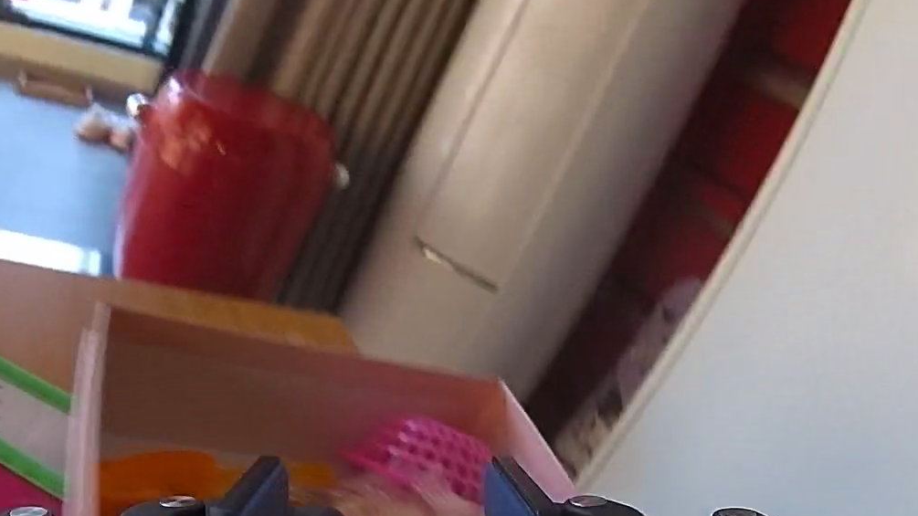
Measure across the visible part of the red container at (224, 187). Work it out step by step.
Physical size ≈ 25.4 cm
Edge pixels: (129, 168), (322, 204)
Size in the image = √((322 - 129)² + (204 - 168)²) = 196 px
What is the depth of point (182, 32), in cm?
130.7
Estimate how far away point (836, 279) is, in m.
0.563
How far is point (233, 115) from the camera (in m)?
0.783
